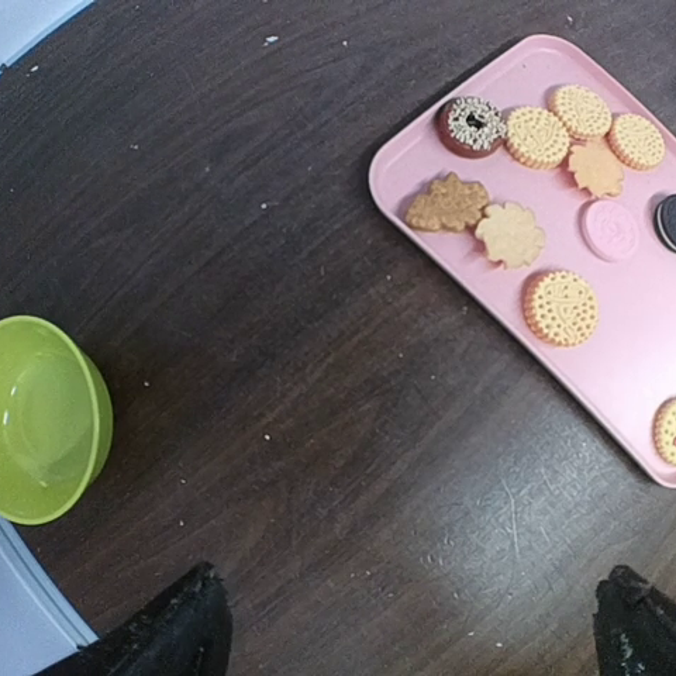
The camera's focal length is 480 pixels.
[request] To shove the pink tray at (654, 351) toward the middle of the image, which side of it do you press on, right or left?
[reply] right
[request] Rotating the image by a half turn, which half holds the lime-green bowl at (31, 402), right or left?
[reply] right
